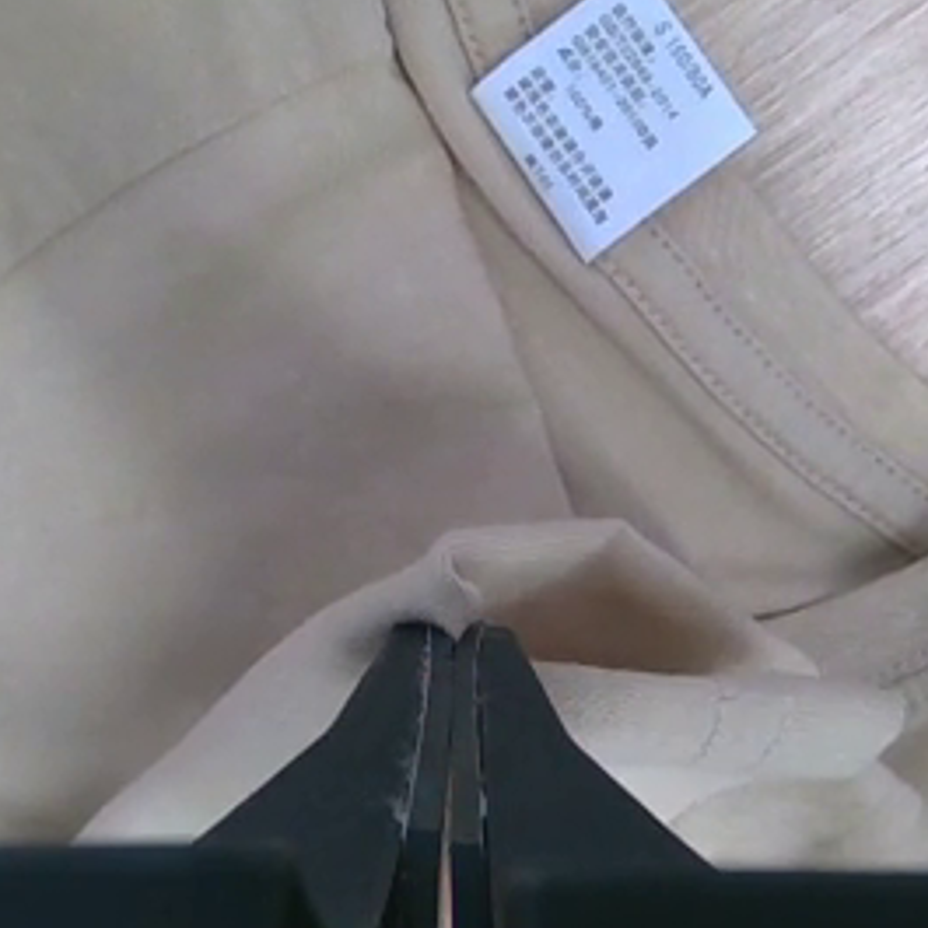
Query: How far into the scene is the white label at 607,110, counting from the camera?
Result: 19.9 centimeters
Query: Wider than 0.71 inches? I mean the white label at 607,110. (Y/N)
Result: Y
